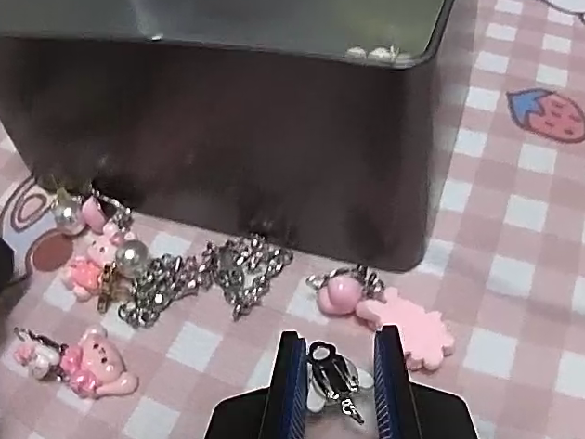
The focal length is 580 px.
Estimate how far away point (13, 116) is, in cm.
16.2
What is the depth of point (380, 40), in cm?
21.1
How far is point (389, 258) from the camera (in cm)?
15.4
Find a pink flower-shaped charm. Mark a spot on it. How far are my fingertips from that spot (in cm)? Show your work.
Where the fingertips would meet: at (340, 373), depth: about 12.9 cm
Pink flower-shaped charm: at (425, 337), depth: about 13.8 cm
Forward = object depth - fingertip depth = 13.8 - 12.9 = 0.9 cm
Right of the fingertips: about 2.1 cm
Down from the fingertips: about -0.6 cm
Straight-line distance = sqrt(forward^2 + right^2 + down^2) = sqrt(0.9^2 + 2.1^2 + (-0.6)^2) = 2.4 cm
